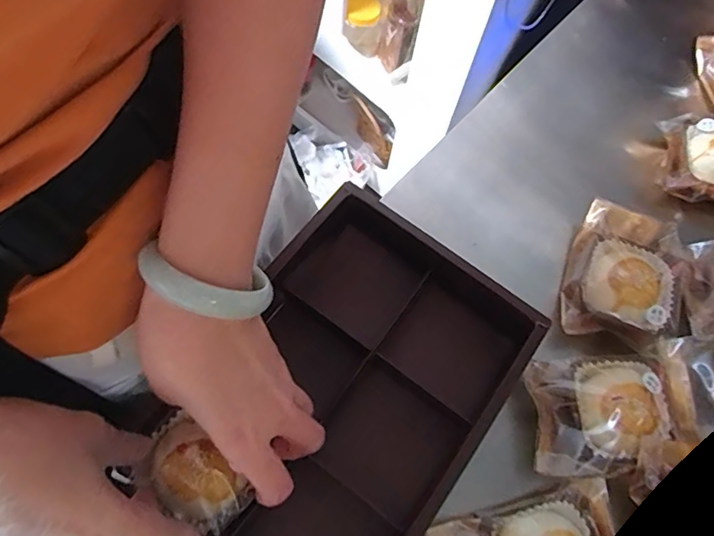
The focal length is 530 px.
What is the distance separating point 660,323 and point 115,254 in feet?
1.236

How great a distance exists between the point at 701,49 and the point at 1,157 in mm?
633

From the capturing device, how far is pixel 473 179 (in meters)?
1.192

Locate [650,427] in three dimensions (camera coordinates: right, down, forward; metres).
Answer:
(0.199, 0.109, 0.363)

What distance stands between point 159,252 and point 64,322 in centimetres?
6.3

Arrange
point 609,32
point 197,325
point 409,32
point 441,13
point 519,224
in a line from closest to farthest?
point 197,325 → point 609,32 → point 441,13 → point 409,32 → point 519,224

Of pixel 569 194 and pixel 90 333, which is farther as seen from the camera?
pixel 569 194

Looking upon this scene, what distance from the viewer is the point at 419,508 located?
336 mm

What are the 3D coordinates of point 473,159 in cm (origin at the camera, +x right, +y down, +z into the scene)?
(25.8, -24.2, 118.6)

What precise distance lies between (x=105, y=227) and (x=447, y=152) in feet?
3.430

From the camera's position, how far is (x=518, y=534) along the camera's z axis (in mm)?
331

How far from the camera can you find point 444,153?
48.02 inches

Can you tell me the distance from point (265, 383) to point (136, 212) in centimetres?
10.5

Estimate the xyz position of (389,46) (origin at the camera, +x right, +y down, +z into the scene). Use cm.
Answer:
(6.8, -45.7, 110.2)

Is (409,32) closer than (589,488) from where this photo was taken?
No

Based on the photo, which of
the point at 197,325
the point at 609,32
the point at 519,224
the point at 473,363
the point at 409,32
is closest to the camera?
the point at 197,325

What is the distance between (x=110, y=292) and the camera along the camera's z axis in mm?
259

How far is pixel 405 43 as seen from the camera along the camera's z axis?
3.347 feet

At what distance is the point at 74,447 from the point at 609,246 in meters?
0.388

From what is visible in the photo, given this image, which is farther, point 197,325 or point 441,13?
point 441,13

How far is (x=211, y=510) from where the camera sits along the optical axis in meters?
0.311

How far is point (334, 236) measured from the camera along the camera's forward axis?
0.435m

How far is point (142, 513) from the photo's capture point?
260mm
